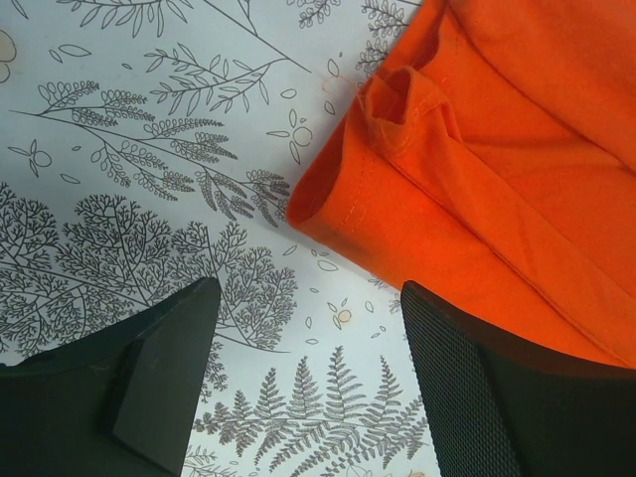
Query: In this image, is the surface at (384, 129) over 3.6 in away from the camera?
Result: Yes.
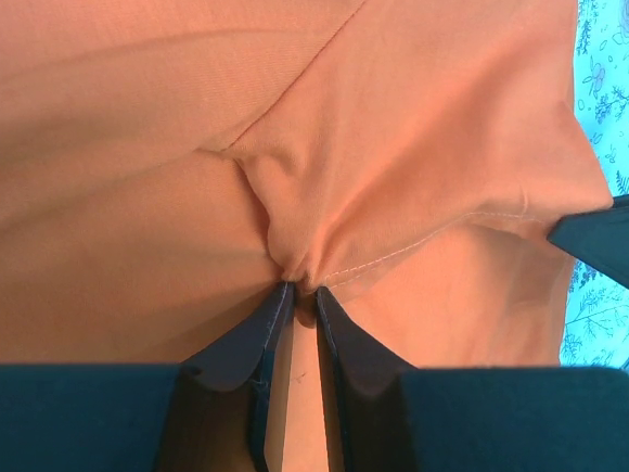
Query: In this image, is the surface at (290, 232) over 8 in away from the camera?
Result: No.
